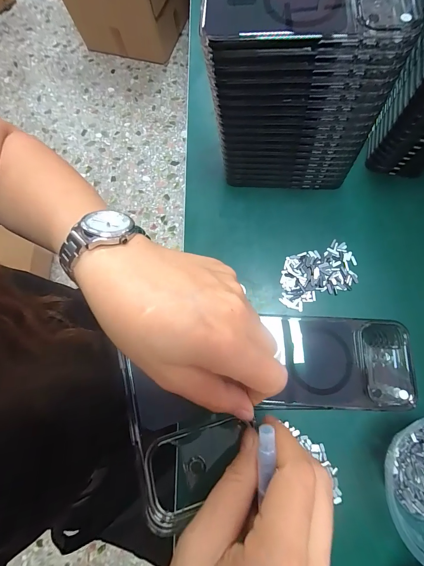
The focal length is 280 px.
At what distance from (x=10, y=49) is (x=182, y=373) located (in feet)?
7.01

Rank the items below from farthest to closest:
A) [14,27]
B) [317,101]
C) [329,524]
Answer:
[14,27] > [317,101] > [329,524]

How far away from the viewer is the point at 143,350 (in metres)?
0.15

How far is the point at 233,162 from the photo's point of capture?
30.4 centimetres

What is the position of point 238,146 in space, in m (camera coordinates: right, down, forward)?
(0.029, -0.143, 0.277)

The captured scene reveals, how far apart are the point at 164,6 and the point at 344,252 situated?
4.497 ft

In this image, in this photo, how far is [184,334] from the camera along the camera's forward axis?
14.4 centimetres

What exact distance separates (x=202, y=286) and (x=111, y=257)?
0.06 meters

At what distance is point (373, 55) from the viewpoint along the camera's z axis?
0.571 feet

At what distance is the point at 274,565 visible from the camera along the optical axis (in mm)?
114

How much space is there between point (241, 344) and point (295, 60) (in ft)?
0.65

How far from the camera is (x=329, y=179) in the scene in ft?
1.03

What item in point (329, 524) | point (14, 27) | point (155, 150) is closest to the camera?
point (329, 524)

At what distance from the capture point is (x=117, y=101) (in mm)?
1330

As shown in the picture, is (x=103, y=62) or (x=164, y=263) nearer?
(x=164, y=263)

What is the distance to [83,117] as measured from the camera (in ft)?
4.42

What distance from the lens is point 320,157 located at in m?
0.28

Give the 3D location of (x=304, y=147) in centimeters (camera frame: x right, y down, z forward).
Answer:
(9.6, -14.1, 26.8)

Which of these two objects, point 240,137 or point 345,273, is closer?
point 240,137

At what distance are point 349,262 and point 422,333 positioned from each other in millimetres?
189

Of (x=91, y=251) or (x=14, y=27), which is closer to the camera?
(x=91, y=251)

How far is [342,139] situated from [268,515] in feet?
0.96

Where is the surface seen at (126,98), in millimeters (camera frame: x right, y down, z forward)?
(-409, -909, 1328)
